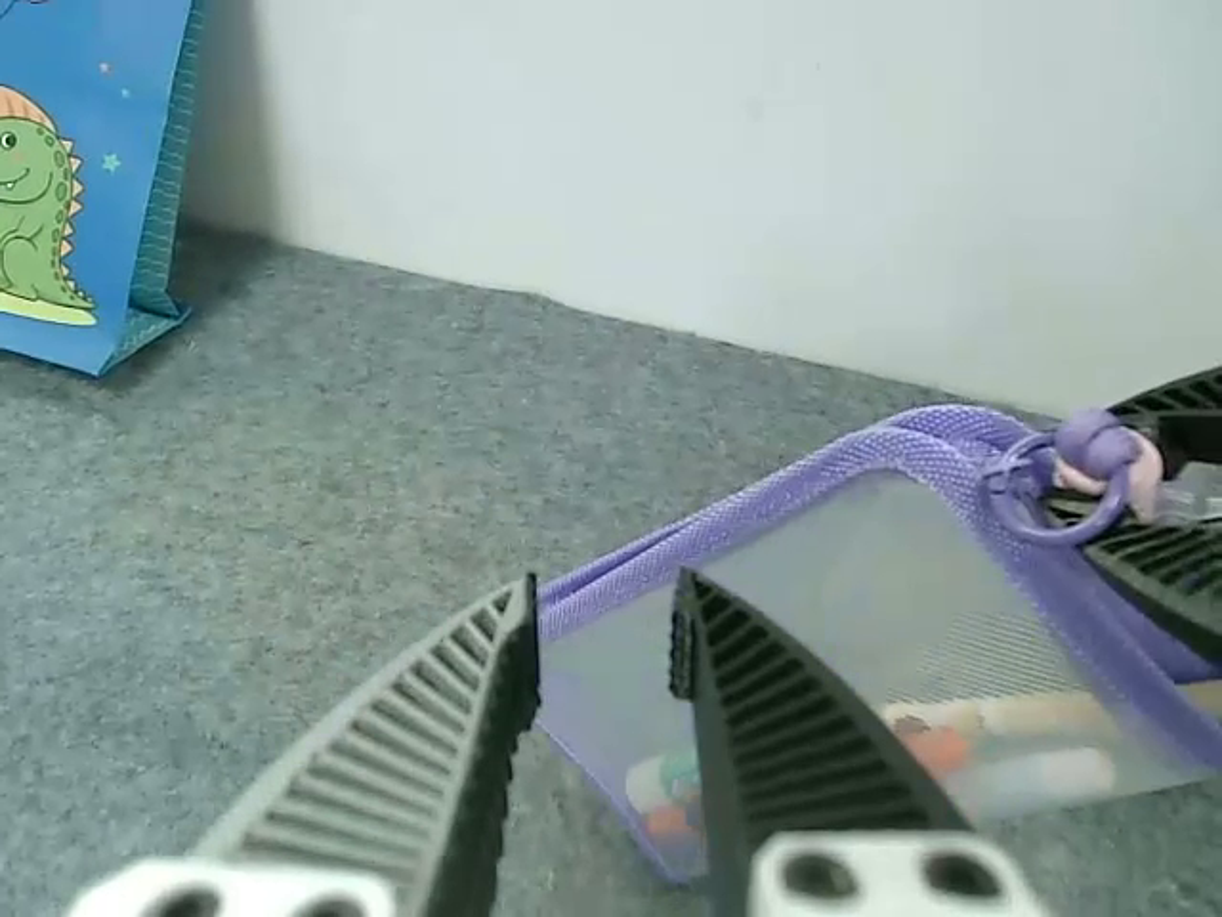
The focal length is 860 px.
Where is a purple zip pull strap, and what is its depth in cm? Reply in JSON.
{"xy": [1093, 440], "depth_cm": 15.2}
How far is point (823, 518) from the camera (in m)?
0.205
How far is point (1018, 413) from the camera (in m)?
0.561
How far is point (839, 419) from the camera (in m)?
0.533
